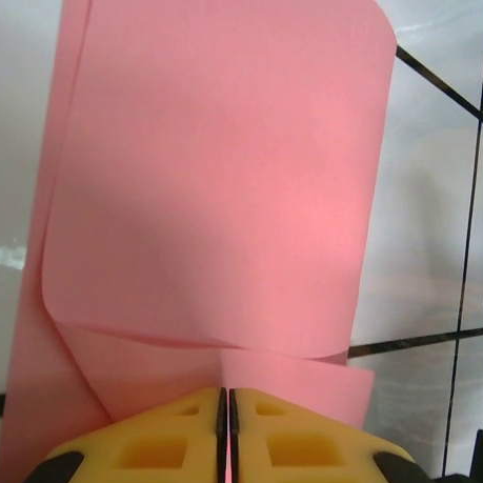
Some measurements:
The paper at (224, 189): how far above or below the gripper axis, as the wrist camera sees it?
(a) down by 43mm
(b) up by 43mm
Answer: b
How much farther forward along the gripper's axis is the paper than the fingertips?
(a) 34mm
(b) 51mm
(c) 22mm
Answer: c
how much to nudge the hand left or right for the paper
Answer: Left by 1mm
